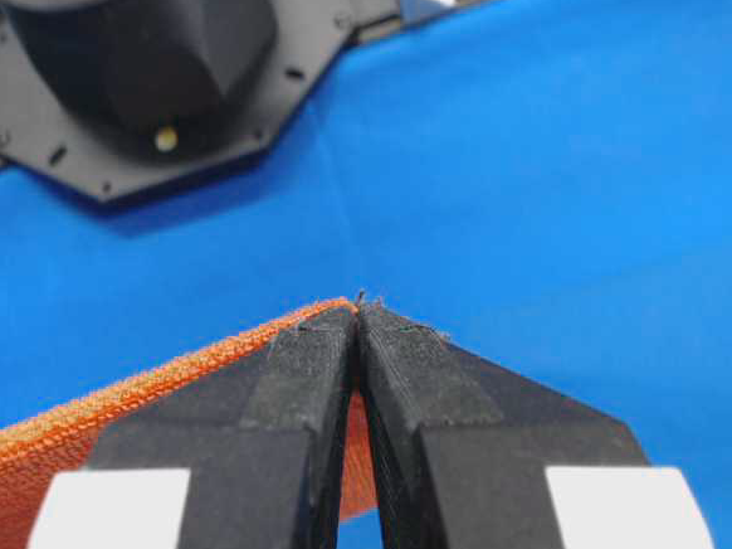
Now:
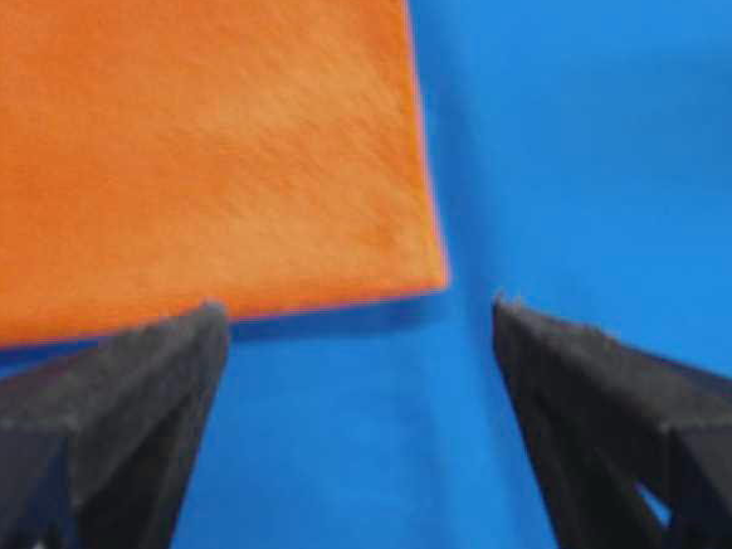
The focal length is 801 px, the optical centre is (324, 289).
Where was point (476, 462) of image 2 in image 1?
out of view
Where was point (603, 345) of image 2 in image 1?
on the gripper
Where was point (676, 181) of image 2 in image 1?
out of view
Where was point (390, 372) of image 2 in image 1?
out of view
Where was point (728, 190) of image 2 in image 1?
out of view
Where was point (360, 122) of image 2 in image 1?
out of view
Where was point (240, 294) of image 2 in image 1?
out of view
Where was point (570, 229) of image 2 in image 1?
out of view
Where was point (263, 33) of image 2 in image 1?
out of view
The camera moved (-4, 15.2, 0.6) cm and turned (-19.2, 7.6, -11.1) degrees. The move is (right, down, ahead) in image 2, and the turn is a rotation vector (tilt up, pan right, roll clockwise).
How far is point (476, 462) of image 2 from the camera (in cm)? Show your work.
Same point in image 1: out of view, so can't triangulate
Depth by eye: about 26.6 cm
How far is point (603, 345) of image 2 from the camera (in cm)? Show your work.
Same point in image 1: it moves with the camera, so can't triangulate
Depth by eye: about 11.8 cm
